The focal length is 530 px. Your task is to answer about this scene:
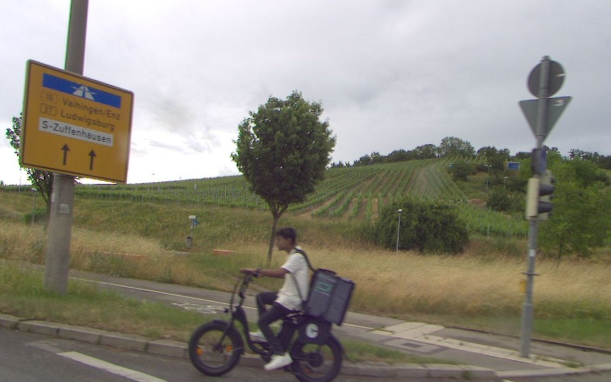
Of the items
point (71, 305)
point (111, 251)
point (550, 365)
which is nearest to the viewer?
point (550, 365)

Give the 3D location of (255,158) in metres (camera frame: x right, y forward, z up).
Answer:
(-1.57, 17.25, 0.95)

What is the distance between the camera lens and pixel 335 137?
61.9 feet

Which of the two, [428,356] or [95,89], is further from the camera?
[95,89]

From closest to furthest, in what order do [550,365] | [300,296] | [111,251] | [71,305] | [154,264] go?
[300,296]
[550,365]
[71,305]
[154,264]
[111,251]

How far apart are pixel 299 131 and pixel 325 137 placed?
0.89 metres

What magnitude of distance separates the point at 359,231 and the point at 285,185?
89.9 ft

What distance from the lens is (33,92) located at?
32.1ft

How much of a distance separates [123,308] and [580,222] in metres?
24.5

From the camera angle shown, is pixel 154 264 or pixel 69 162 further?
pixel 154 264

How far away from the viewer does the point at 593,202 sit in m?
25.9

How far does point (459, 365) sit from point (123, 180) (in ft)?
24.3

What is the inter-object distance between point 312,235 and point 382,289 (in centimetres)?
3160

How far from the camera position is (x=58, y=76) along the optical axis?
33.1 ft

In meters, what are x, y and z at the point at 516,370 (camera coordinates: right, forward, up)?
(2.97, 7.14, -2.43)

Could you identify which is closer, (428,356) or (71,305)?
(428,356)

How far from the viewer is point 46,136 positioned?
9.88m

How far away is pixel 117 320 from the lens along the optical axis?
24.4ft

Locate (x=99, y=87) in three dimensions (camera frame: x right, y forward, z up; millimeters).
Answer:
(-3901, 10604, 1867)

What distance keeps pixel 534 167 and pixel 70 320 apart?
23.8ft

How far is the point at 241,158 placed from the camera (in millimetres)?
17816

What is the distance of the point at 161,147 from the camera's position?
11082mm

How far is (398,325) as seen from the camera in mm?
10098
